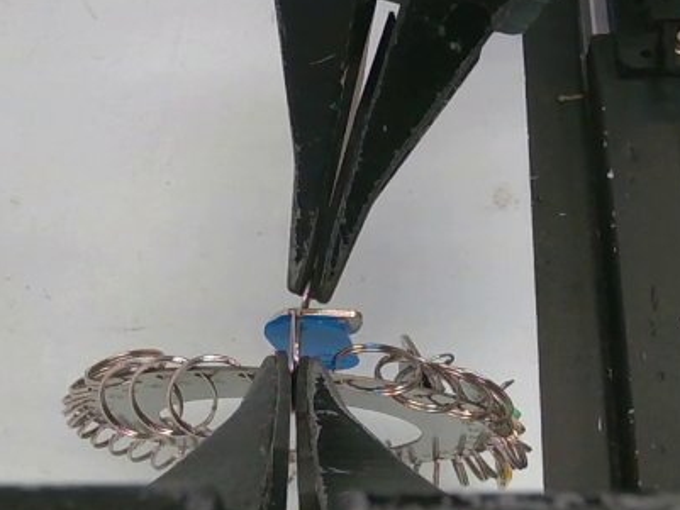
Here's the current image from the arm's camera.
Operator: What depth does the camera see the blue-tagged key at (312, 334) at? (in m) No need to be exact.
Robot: 0.18
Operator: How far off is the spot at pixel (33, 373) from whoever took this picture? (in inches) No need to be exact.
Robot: 15
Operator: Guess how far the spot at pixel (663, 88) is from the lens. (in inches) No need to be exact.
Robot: 16
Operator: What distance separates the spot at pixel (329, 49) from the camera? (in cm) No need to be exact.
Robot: 13
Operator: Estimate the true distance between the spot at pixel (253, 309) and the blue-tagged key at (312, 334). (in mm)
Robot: 193
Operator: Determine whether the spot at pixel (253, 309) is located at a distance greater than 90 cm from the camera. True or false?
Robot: False
